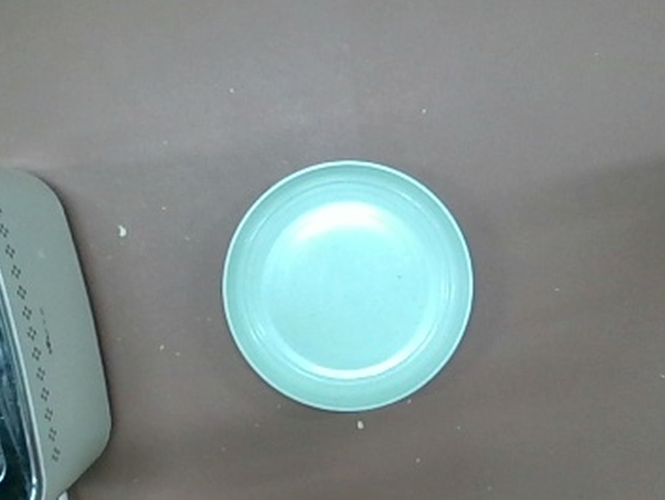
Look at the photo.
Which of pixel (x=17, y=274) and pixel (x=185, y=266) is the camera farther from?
pixel (x=185, y=266)

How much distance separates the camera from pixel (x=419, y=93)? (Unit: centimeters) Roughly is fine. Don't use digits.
sixty-one centimetres

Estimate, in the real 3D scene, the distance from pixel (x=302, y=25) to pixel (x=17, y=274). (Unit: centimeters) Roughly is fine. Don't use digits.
thirty centimetres

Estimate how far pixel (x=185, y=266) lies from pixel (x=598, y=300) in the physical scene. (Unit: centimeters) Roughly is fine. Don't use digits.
thirty-four centimetres

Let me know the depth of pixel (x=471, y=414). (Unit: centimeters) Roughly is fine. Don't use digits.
sixty-one centimetres

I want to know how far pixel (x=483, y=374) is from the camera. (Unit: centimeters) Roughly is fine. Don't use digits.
sixty-one centimetres

